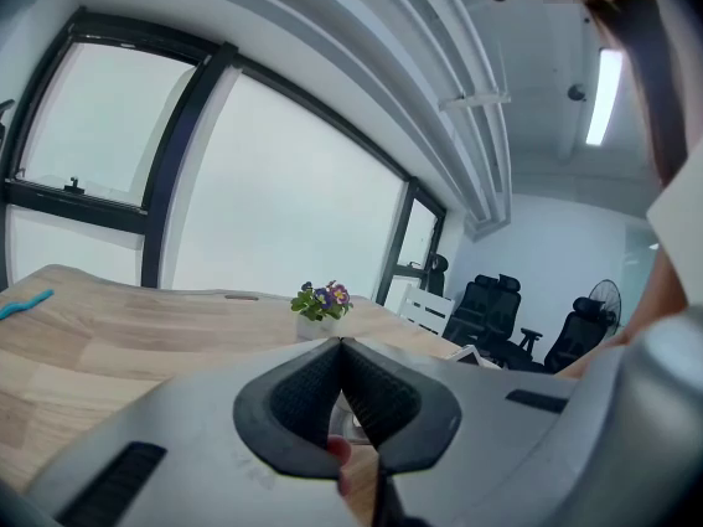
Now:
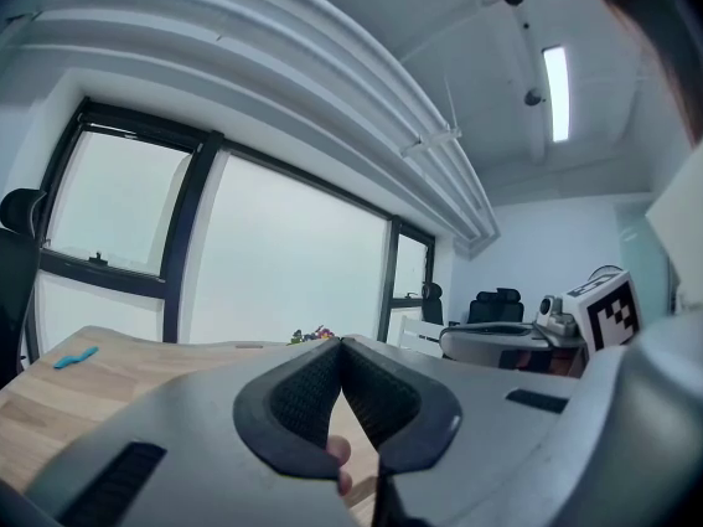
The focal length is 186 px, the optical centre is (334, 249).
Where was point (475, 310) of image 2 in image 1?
[471, 292]
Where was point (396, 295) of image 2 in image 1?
[399, 262]
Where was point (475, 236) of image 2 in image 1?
[485, 218]
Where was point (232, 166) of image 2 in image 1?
[241, 87]
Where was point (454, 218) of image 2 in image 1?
[470, 194]
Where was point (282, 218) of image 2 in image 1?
[292, 155]
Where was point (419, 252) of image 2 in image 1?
[429, 222]
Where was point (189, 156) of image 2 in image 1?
[192, 69]
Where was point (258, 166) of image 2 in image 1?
[272, 92]
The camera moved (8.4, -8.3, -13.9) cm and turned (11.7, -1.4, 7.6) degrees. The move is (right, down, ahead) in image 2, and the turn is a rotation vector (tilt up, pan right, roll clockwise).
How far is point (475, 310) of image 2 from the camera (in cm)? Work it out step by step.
Same point in image 1: (471, 292)
Lens distortion: too large to triangulate
Depth by eye ≈ 217.0 cm
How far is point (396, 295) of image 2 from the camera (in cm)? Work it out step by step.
Same point in image 1: (399, 262)
Lens distortion: small
Corrected for the turn = (399, 262) rotated by (-11.7, 1.4, -7.6) degrees = (410, 292)
Shift in x = 410 - 396 = 14 px
Pixels from centre = 410 - 334 = 76 px
Depth = (focal length × move right - pixels from centre × move ahead) / shift = (186 × 8.4 - 76 × (-13.9)) / 14 = (1562.4 - (-1056.4)) / 14 = 2618.8 / 14 = 187.1 cm
